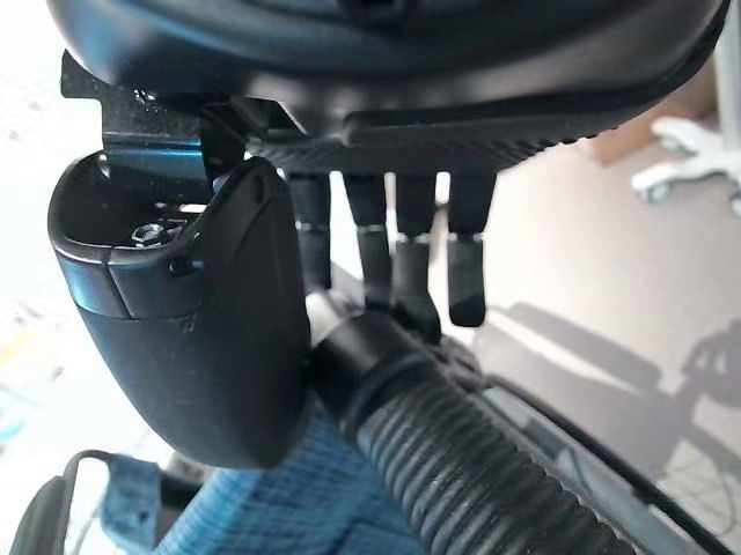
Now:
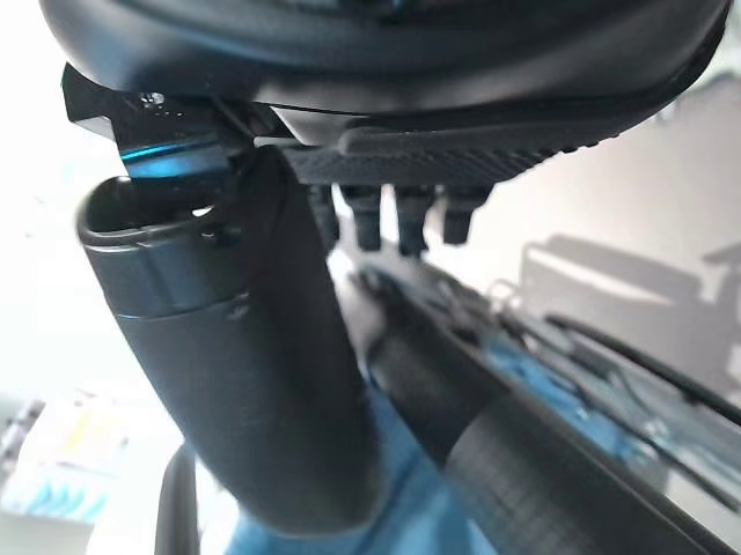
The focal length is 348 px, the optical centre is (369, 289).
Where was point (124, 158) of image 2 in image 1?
moved
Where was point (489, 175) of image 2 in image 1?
on the gripper
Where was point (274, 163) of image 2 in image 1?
on the gripper
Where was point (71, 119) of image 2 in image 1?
moved
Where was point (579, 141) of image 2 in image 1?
on the gripper
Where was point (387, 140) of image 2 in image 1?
on the gripper
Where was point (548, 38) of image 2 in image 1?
on the gripper
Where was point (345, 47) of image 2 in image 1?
on the gripper
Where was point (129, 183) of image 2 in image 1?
on the gripper
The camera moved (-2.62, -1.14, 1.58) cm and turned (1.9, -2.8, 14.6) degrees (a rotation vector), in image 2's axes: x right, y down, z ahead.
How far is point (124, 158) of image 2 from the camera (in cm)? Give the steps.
Same point in image 1: it moved, so can't triangulate
Depth ≈ 5.8 cm
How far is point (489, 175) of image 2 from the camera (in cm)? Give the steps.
Same point in image 1: it moves with the camera, so can't triangulate
Depth ≈ 8.6 cm
